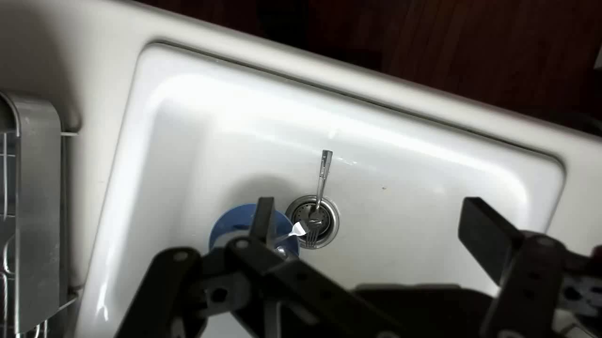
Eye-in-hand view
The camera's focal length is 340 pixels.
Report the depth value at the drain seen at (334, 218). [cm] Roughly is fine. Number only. 70
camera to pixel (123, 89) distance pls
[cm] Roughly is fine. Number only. 51
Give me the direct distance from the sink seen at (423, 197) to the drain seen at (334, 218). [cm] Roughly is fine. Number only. 18
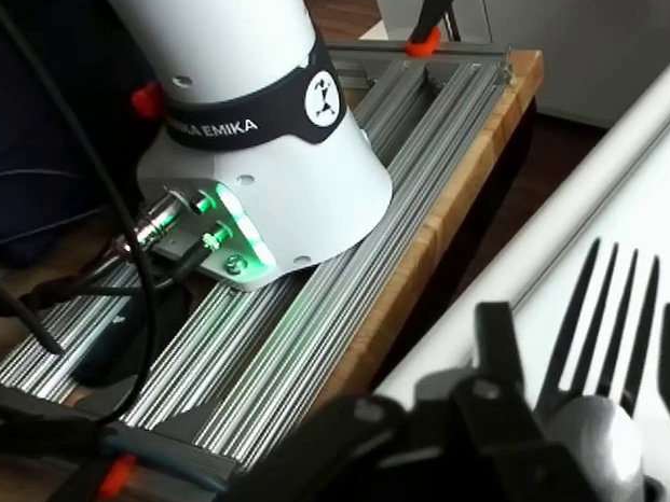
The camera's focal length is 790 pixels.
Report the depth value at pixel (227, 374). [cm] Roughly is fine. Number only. 56
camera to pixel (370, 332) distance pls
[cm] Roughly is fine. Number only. 59
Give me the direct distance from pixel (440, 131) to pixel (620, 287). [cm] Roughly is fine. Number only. 29
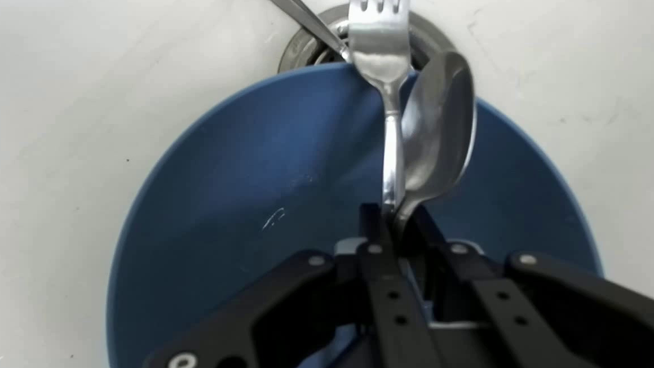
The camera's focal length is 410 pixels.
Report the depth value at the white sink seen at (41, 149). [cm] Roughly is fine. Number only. 20
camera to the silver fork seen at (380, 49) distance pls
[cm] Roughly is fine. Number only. 17
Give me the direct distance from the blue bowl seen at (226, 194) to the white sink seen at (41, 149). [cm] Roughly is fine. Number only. 10
